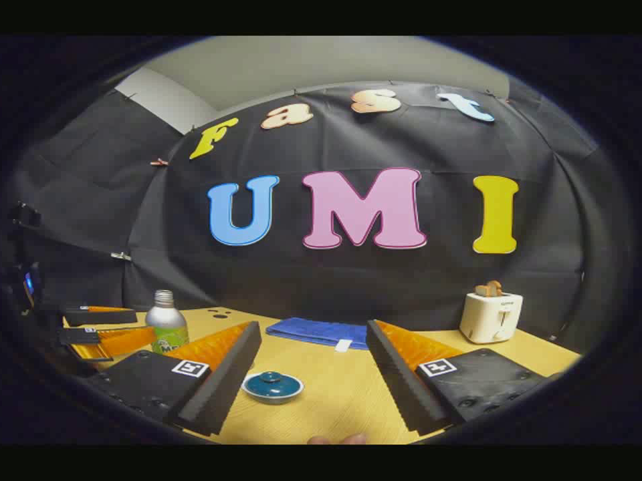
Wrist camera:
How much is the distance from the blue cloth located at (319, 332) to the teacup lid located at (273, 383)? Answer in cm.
35.0 cm
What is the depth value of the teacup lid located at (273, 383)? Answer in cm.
19.0 cm
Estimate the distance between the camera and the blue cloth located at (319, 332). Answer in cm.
52.4 cm
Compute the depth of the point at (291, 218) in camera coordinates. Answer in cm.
62.9 cm
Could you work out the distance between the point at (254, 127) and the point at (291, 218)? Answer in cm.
51.1 cm
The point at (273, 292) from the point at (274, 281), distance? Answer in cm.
4.7 cm
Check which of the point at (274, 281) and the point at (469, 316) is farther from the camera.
the point at (274, 281)
